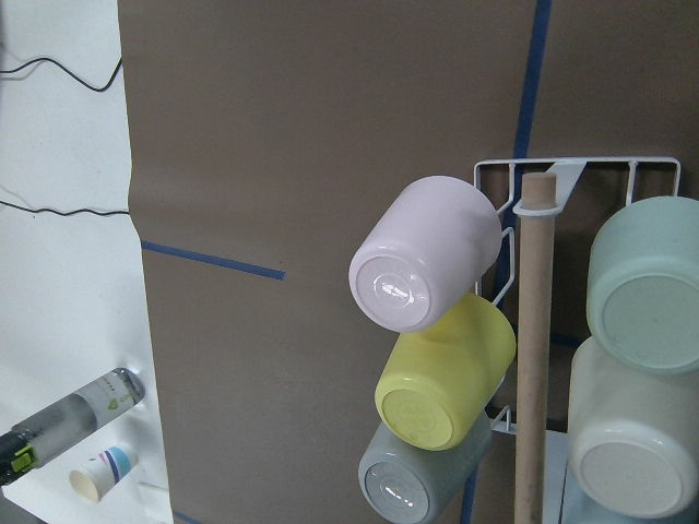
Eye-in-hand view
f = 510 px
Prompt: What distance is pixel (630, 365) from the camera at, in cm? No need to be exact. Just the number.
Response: 23

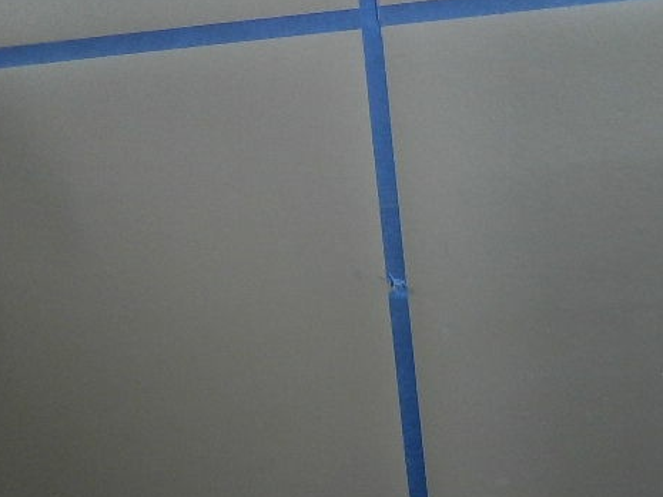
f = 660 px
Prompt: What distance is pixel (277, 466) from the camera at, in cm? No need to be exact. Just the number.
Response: 35

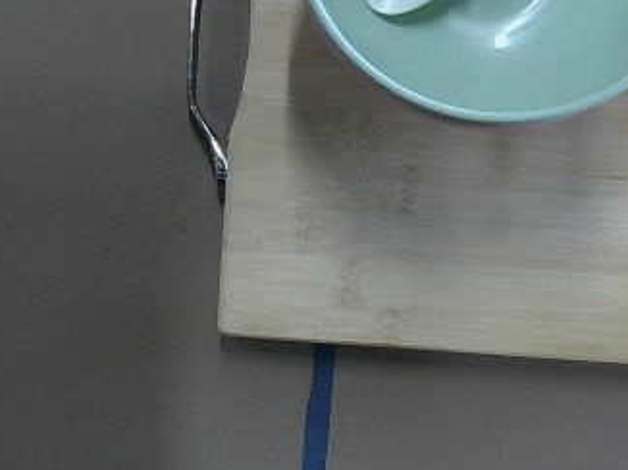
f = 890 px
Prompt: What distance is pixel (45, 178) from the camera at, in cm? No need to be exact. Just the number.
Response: 36

